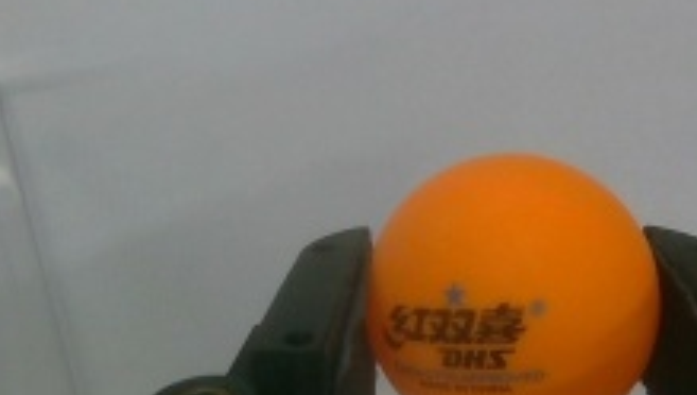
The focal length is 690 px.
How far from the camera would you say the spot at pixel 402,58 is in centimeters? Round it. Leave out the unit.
25
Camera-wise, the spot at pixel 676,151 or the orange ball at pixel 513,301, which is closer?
orange ball at pixel 513,301
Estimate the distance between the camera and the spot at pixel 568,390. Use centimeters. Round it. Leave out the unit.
7
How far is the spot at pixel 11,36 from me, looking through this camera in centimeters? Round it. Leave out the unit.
24
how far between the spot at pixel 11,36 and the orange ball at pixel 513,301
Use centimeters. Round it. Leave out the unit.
22
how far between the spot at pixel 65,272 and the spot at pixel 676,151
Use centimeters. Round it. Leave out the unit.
20
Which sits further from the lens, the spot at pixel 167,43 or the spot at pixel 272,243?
spot at pixel 167,43
